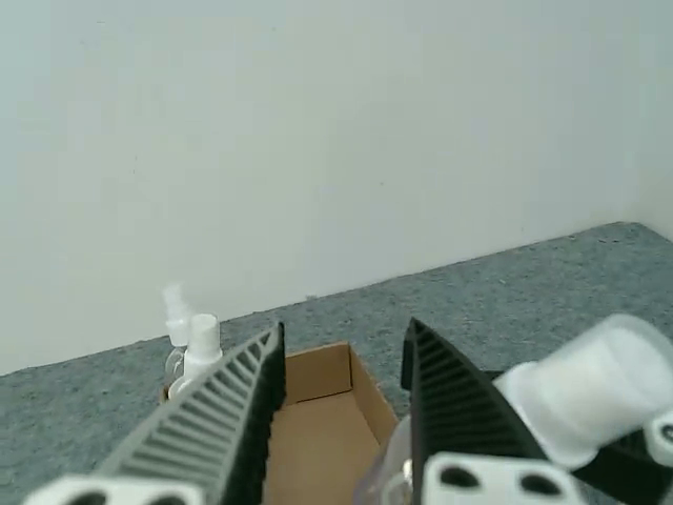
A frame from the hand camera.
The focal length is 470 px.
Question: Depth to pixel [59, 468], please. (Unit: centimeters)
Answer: ~36.2 cm

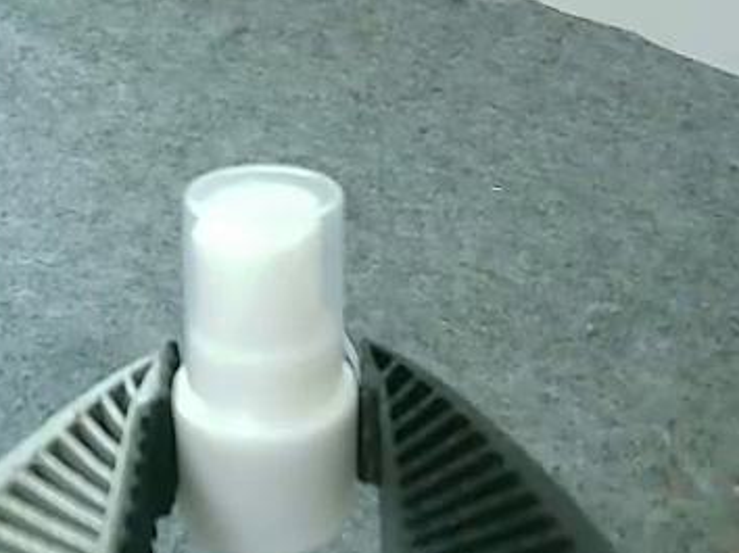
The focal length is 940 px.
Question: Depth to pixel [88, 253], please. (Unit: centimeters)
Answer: ~37.9 cm

